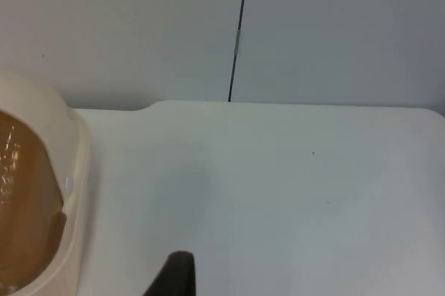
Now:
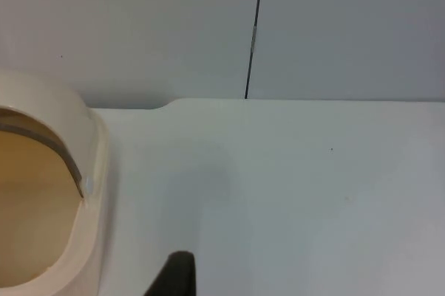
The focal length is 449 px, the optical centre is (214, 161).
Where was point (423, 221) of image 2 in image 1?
[402, 225]
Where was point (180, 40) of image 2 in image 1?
[164, 42]
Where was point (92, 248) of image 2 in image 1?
[70, 249]
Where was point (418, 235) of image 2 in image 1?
[397, 238]
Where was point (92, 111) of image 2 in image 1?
[73, 111]
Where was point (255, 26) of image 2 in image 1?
[239, 30]
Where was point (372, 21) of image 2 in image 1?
[355, 27]
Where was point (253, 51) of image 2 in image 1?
[237, 54]
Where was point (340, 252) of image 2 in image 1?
[320, 255]
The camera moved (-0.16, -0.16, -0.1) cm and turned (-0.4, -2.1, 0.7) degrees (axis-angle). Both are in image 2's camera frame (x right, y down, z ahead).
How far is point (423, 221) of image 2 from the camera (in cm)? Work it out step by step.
Same point in image 1: (402, 225)
Lens distortion: small
Without the rotation = (402, 225) rotated by (0.4, 2.1, -0.7) degrees = (422, 220)
Parallax in x = 422 - 423 = -1 px, too small to triangulate
Depth: about 60.9 cm
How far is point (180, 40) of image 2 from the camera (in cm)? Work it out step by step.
Same point in image 1: (164, 42)
Lens distortion: small
Without the rotation = (164, 42) rotated by (0.4, 2.1, -0.7) degrees = (179, 40)
Parallax in x = 179 - 180 = -1 px, too small to triangulate
Depth: about 66.1 cm
